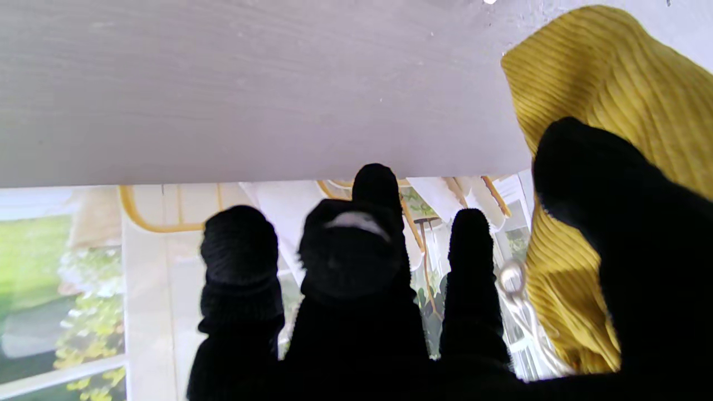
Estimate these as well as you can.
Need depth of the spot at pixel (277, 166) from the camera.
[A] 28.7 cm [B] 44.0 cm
B
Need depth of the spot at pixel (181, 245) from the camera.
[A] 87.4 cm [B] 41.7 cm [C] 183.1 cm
B
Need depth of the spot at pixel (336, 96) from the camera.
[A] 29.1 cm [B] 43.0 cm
A
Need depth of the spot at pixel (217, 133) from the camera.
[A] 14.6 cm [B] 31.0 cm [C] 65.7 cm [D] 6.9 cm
B
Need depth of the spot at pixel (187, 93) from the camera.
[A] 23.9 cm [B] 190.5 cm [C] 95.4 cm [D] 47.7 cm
A
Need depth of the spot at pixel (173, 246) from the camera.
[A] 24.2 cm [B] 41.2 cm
B
